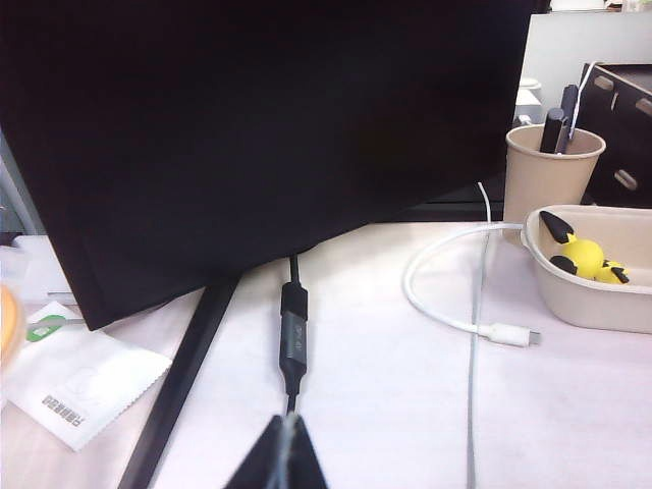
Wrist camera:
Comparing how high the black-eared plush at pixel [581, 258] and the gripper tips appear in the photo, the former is higher.
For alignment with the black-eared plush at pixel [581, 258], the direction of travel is right.
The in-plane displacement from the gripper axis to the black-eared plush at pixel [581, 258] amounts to 18.7 cm right and 9.4 cm down.
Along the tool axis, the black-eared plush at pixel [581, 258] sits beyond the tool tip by 23.0 cm.
